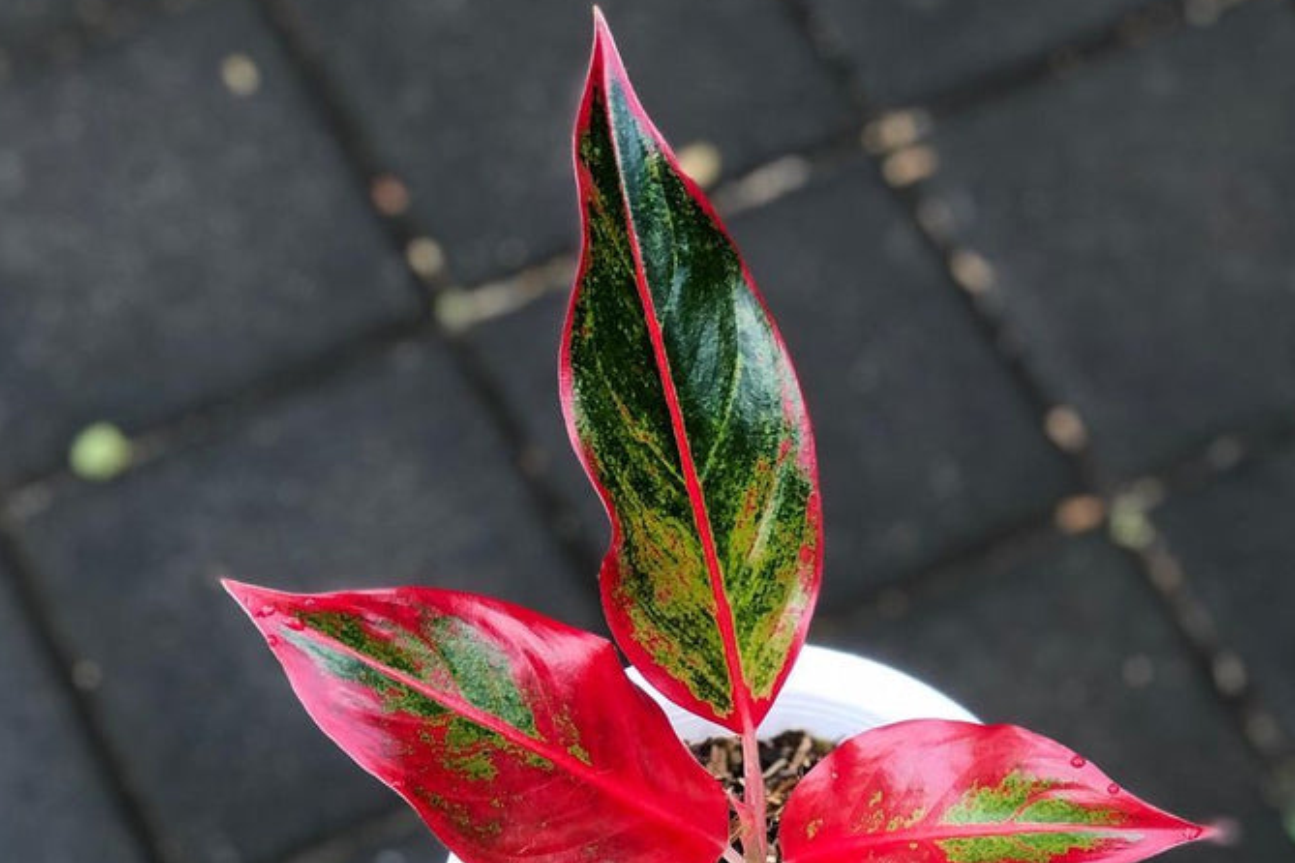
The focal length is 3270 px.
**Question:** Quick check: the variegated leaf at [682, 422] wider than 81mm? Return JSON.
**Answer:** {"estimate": false}

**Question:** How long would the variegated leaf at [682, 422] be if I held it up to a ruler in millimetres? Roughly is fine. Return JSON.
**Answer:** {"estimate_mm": 148}

